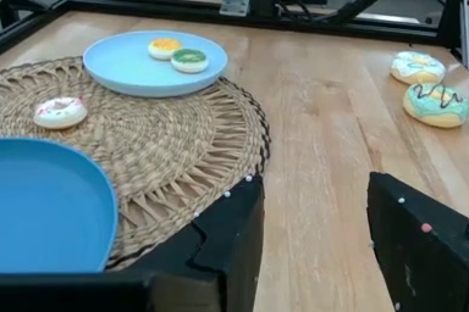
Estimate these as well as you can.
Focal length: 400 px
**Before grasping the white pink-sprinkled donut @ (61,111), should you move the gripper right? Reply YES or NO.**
NO

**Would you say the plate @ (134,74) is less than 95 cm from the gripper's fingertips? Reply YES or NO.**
YES

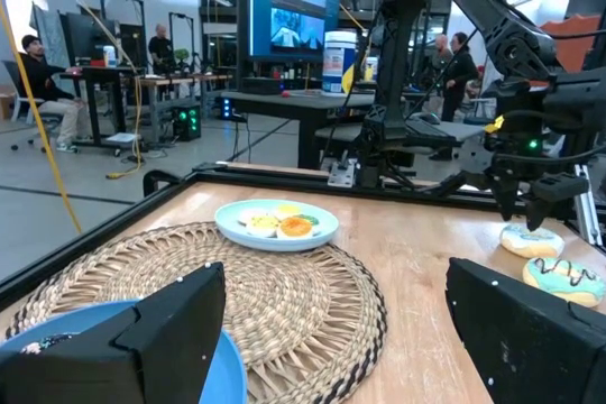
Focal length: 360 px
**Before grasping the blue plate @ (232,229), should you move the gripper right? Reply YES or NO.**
NO

